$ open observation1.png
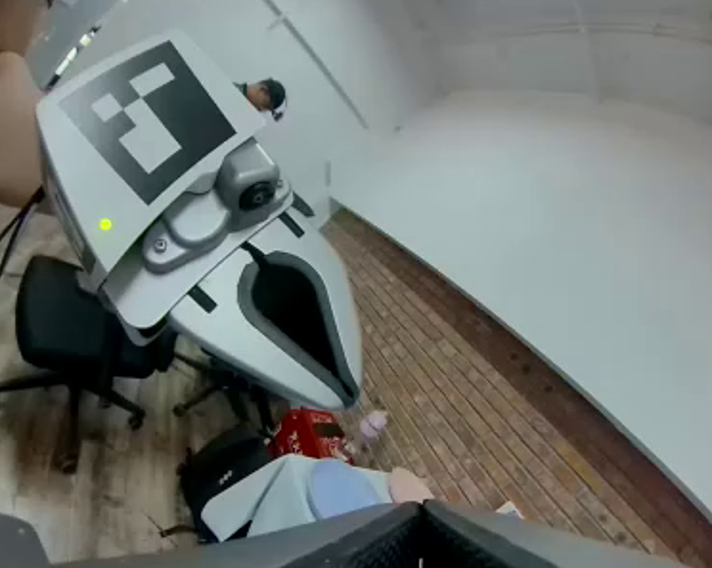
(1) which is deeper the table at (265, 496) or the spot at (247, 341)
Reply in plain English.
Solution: Looks like the table at (265, 496).
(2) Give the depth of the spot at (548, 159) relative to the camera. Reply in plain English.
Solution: Close to 1.427 meters.
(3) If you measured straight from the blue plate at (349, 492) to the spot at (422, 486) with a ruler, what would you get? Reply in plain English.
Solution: approx 0.414 meters
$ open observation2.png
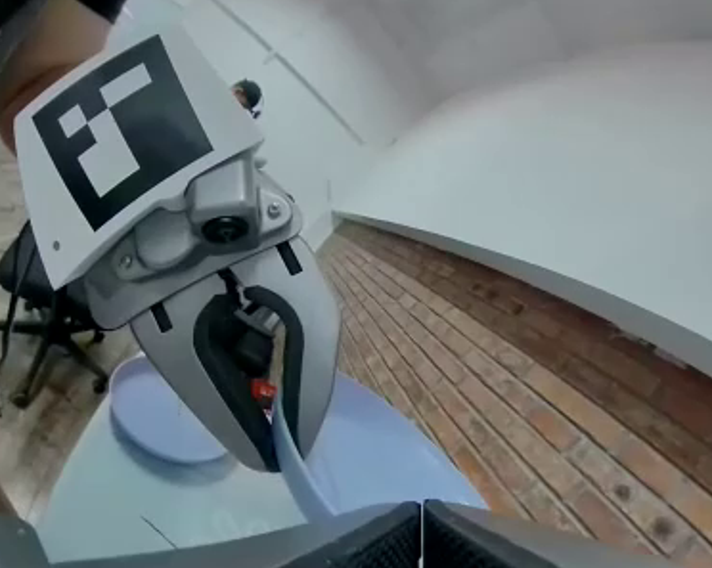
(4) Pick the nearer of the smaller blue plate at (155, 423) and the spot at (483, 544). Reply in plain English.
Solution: The spot at (483, 544) is the nearer one.
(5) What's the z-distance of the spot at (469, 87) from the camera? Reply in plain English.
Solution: Roughly 2.829 meters from the viewpoint.
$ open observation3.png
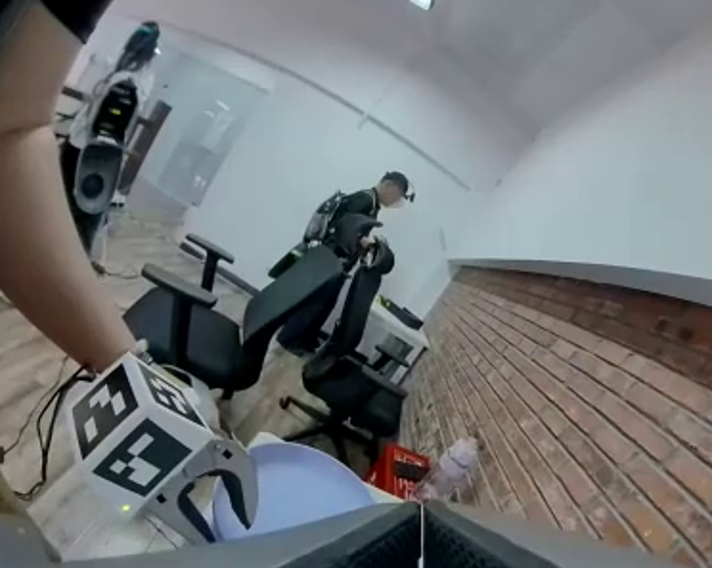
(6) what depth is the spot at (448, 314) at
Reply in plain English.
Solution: Somewhere near 2.190 meters.
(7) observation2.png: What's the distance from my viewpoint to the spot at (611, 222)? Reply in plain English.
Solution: The camera is 0.467 meters from the spot at (611, 222).
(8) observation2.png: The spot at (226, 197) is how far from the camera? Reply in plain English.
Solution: Close to 0.108 meters.
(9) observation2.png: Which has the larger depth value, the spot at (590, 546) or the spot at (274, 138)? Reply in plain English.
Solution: The spot at (274, 138) is the more distant one.
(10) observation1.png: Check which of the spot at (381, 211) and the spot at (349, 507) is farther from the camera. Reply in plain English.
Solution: Farther: the spot at (381, 211)
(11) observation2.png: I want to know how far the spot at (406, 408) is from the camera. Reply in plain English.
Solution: Depth: 0.763 meters.
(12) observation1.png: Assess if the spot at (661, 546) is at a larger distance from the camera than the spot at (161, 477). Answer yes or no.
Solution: No.
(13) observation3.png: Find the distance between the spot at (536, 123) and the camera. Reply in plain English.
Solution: Depth: 2.775 meters.
